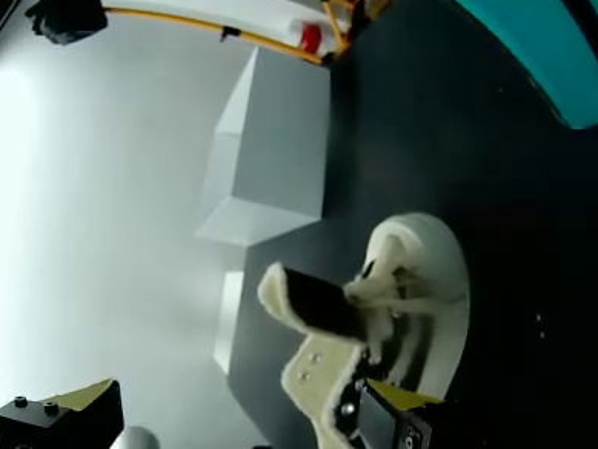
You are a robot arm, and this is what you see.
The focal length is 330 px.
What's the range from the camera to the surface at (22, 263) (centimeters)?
around 118 centimeters
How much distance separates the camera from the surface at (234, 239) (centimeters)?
around 74 centimeters
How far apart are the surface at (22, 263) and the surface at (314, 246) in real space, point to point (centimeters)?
around 156 centimeters
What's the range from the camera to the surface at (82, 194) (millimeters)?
around 1374 millimeters
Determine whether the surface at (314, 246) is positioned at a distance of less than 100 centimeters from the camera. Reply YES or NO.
YES
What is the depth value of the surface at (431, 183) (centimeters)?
around 29 centimeters
